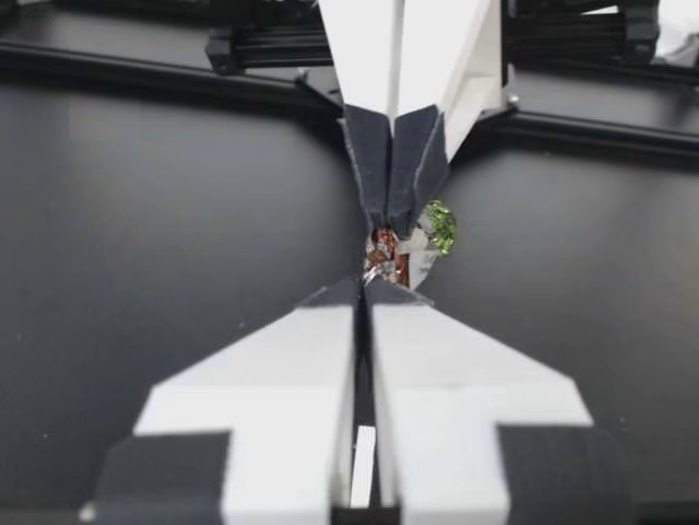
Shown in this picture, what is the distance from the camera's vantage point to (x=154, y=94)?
0.62 meters

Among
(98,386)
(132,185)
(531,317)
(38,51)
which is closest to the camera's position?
(98,386)

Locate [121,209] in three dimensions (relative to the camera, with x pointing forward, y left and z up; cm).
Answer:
(49.0, 17.5, 3.5)

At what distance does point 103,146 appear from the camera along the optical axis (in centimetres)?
54.9

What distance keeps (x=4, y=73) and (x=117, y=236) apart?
266 mm

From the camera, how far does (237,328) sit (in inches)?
16.30

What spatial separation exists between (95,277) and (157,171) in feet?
0.40

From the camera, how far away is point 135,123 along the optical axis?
0.58 meters

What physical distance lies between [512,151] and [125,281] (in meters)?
0.34

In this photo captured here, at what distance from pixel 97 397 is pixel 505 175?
351mm

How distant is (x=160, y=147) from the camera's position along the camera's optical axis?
1.820 ft

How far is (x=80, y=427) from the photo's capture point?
1.158ft

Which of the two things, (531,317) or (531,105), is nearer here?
(531,317)

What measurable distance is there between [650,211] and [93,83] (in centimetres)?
48.9

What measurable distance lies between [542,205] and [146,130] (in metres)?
0.32

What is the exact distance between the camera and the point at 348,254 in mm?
475

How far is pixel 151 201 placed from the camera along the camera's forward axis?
0.50m

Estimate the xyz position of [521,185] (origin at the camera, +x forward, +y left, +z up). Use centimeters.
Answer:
(55.8, -12.0, 5.9)

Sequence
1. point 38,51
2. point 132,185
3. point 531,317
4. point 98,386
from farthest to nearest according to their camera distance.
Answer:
point 38,51 > point 132,185 > point 531,317 > point 98,386

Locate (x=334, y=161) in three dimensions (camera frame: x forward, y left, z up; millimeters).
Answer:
(561, 29, 78)

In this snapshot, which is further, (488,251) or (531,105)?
(531,105)

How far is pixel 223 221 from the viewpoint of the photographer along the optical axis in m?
0.49

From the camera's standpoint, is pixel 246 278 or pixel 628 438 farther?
pixel 246 278
